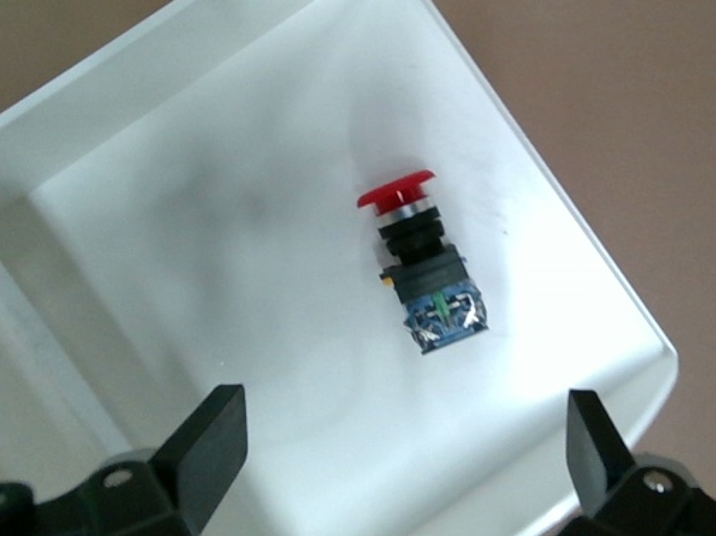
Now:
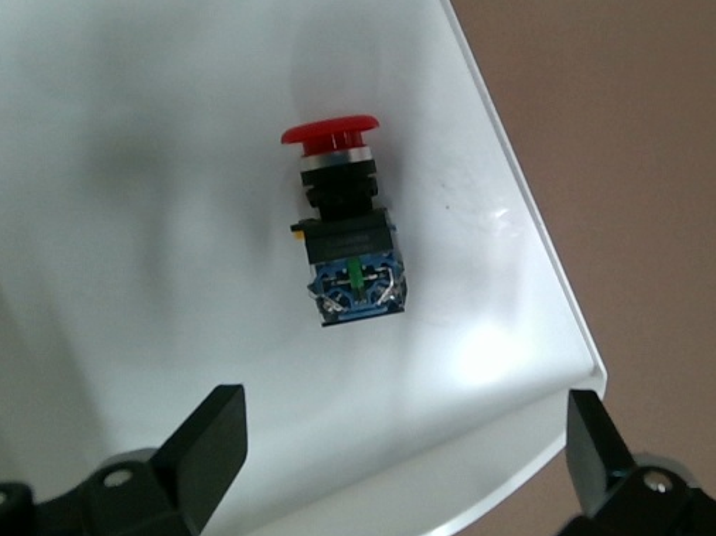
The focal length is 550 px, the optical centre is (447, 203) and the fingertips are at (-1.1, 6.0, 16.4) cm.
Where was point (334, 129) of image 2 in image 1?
[399, 187]
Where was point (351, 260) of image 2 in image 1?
[435, 294]
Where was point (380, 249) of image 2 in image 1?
[457, 279]
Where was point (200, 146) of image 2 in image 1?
[288, 220]
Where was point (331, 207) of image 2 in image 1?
[410, 252]
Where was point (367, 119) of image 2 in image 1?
[424, 173]
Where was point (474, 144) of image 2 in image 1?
[516, 173]
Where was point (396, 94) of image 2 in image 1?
[442, 145]
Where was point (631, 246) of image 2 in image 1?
[677, 232]
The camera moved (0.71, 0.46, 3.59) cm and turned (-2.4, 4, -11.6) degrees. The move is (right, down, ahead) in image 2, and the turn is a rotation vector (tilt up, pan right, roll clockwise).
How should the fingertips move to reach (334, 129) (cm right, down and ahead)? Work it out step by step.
Match in image 1: (399, 187)
Lens distortion: small
Corrected for the turn = (399, 187) rotated by (2.4, -4, 11.6) degrees = (367, 150)
Shift in x = 367 - 334 = 33 px
Pixels from centre = 367 - 447 = -80 px
Depth = (focal length · move right - pixels from centre · move ahead) / shift = (550 · 0.71 - (-80) · 3.59) / 33 = (390.5 - (-287.2)) / 33 = 677.7 / 33 = 20.5 cm
Right of the camera = (x - centre x) · depth / focal length = (334 - 447) · 20.5 / 550 = -4.2 cm
Down from the camera = (y - centre y) · depth / focal length = (129 - 203) · 20.5 / 550 = -2.8 cm
Offset = (right, down, depth) - fingertips = (-4.2, -2.8, 20.5) - (-1.1, 6.0, 16.4) = (-3.1, -8.8, 4.1) cm
Between the fingers? no
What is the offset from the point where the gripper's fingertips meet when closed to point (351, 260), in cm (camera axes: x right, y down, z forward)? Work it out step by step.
Match in image 1: (435, 294)
Lens distortion: small
Corrected for the turn = (435, 294) rotated by (2.4, -4, 11.6) degrees = (381, 263)
Shift in x = 381 - 351 = 30 px
Pixels from centre = 381 - 447 = -66 px
Depth = (focal length · move right - pixels from centre · move ahead) / shift = (550 · 0.71 - (-66) · 3.59) / 30 = (390.5 - (-236.94)) / 30 = 627.44 / 30 = 20.9 cm
Right of the camera = (x - centre x) · depth / focal length = (351 - 447) · 20.9 / 550 = -3.6 cm
Down from the camera = (y - centre y) · depth / focal length = (260 - 203) · 20.9 / 550 = 2.2 cm
Offset = (right, down, depth) - fingertips = (-3.6, 2.2, 20.9) - (-1.1, 6.0, 16.4) = (-2.5, -3.8, 4.5) cm
Between the fingers? no
